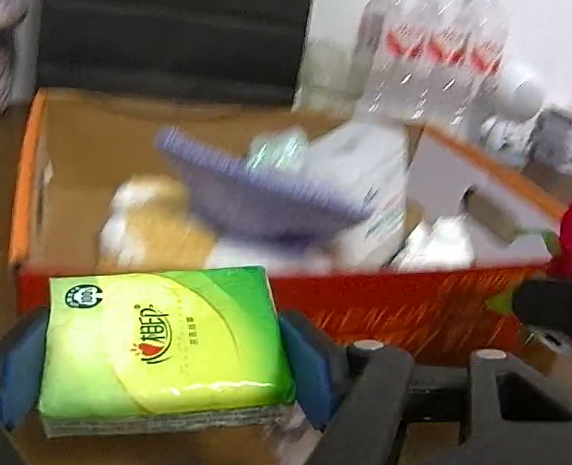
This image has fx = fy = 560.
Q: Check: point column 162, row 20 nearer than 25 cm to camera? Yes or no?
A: No.
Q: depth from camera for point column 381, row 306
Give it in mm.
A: Maybe 245 mm.
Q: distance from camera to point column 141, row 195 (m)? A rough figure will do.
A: Looks like 0.29 m.
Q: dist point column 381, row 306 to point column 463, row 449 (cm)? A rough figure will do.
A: That's roughly 18 cm.
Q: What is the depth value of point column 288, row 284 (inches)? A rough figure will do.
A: Maybe 9 in.
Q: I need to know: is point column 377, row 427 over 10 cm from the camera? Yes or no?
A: No.
